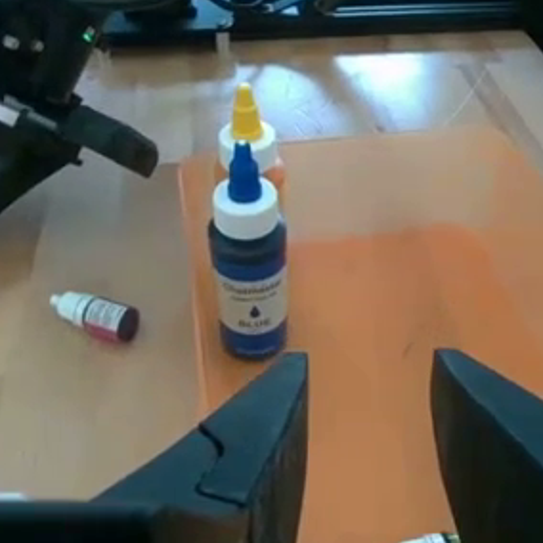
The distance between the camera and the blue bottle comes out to 26.1 cm.
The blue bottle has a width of 3.3 cm.
